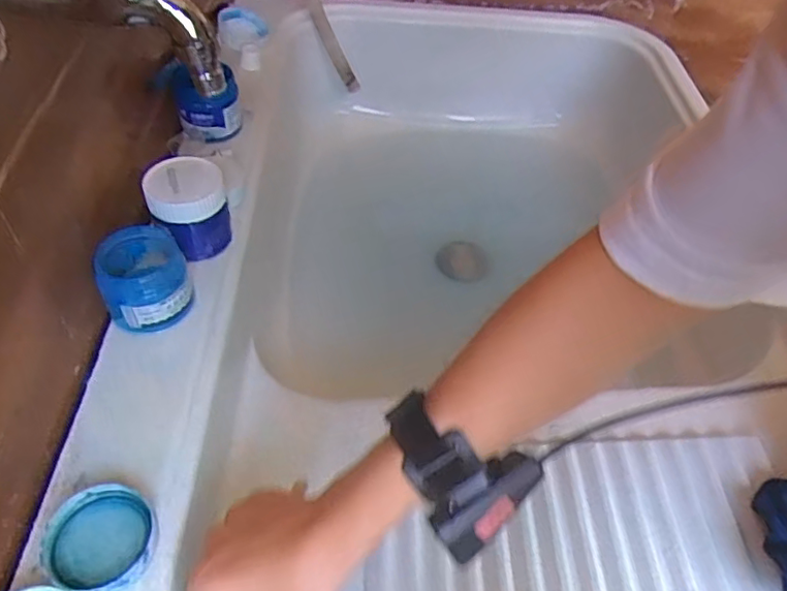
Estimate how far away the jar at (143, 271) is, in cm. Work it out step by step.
Edge pixels: (143, 224), (143, 332)
Actual size ≈ 7.4 cm
Size in the image = 332 - 224 = 108 px
Focal length ≈ 610 px
Distance = focal length · actual size / size in the image = 610 · 7.4 / 108 = 41.8 cm
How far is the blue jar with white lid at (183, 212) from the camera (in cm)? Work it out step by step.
Edge pixels: (189, 156), (189, 261)
Actual size ≈ 8.0 cm
Size in the image = 261 - 156 = 105 px
Distance = focal length · actual size / size in the image = 610 · 8.0 / 105 = 46.5 cm
